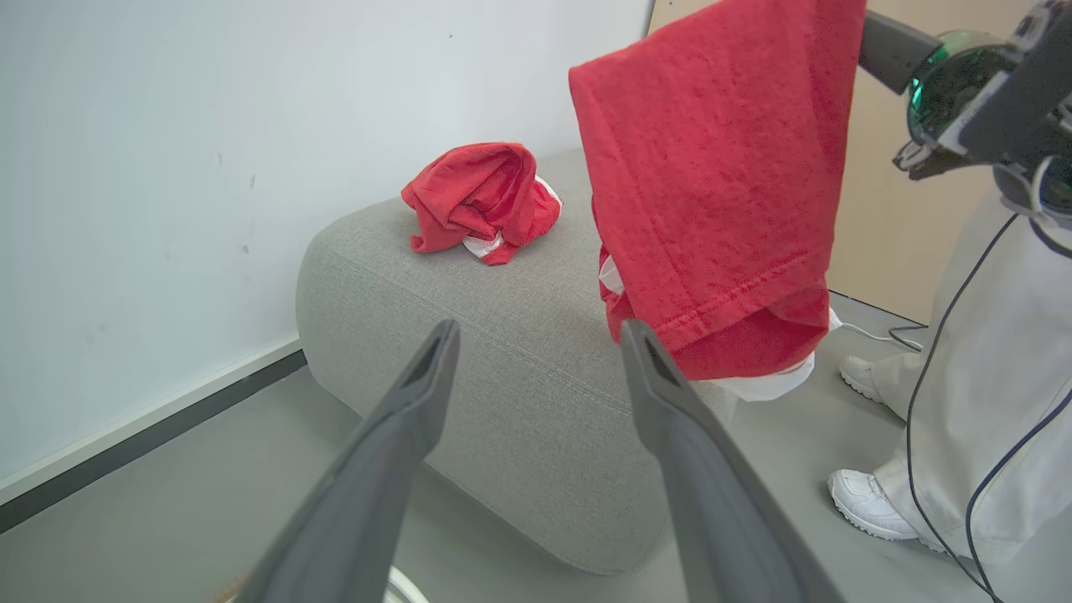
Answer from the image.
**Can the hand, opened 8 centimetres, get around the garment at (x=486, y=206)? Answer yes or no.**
No.

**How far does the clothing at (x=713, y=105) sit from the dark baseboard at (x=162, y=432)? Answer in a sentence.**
It's about 77.9 centimetres.

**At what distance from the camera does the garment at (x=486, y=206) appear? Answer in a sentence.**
The garment at (x=486, y=206) sits about 44.6 centimetres away.

